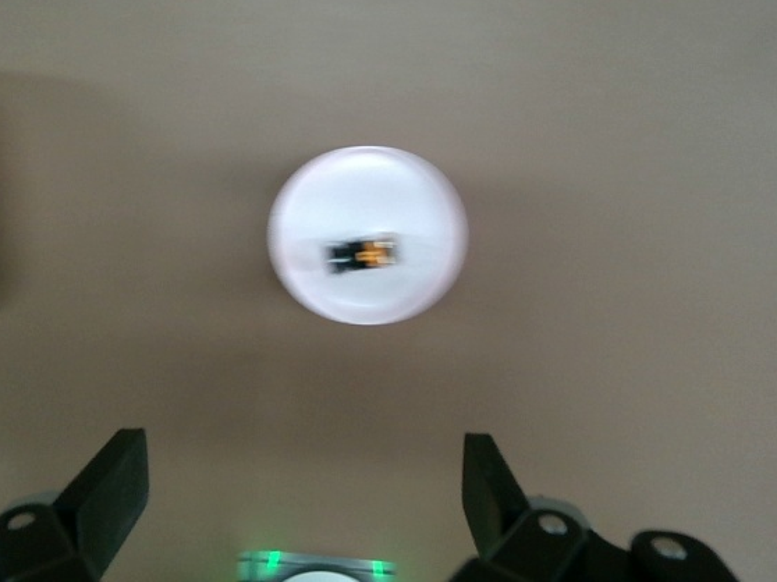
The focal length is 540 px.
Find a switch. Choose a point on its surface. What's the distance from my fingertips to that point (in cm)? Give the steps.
Where the fingertips would meet: pixel (310, 446), depth: about 16.4 cm
Switch: pixel (364, 254), depth: about 52.7 cm
Forward = object depth - fingertip depth = 52.7 - 16.4 = 36.3 cm
Right of the fingertips: about 2.8 cm
Down from the fingertips: about -5.6 cm
Total distance = sqrt(forward^2 + right^2 + down^2) = sqrt(36.3^2 + 2.8^2 + (-5.6)^2) = 36.8 cm
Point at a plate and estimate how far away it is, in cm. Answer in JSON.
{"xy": [372, 185], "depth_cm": 54.1}
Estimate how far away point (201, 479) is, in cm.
64.8
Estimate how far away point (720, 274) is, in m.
0.56
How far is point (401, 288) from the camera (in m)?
0.57
